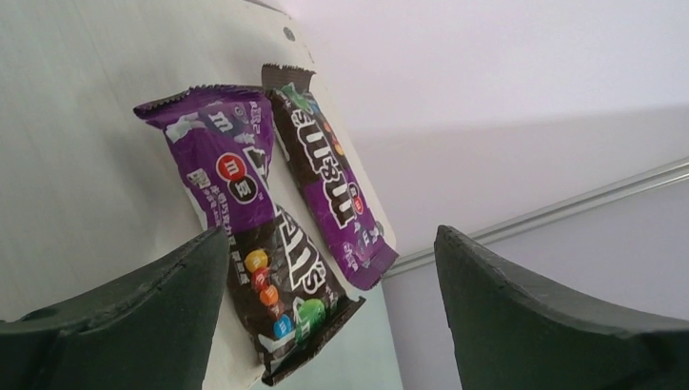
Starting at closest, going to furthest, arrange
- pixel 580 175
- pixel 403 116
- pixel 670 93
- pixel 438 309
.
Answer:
pixel 403 116 → pixel 670 93 → pixel 580 175 → pixel 438 309

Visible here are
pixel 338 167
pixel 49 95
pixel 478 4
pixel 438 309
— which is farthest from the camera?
pixel 438 309

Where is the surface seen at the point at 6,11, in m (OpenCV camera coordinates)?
(-0.115, -0.062, 0.133)

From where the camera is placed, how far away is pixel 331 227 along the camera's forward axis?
0.226 meters

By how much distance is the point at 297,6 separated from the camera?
30.8cm

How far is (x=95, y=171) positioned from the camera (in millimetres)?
139

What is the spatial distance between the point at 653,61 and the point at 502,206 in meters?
0.384

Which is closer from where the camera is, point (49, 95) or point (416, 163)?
point (49, 95)

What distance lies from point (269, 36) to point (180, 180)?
15.1cm

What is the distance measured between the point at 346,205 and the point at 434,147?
33.5 centimetres

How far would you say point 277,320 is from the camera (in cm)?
16.0

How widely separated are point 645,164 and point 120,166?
2.763ft

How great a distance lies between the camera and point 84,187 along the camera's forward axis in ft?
0.437

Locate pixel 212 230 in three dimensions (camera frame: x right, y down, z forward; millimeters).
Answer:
(-44, 12, 135)

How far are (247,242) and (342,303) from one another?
0.212 feet

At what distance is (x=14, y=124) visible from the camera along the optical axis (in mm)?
123

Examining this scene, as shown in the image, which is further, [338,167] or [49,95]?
[338,167]

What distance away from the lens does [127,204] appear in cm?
14.4

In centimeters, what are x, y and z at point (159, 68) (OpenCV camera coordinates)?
(-8.4, -5.8, 18.1)

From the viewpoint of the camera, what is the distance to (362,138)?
49.4cm

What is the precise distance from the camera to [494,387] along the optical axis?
0.316 feet

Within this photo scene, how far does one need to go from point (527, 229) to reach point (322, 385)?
519 mm

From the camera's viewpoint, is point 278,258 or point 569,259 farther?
point 569,259
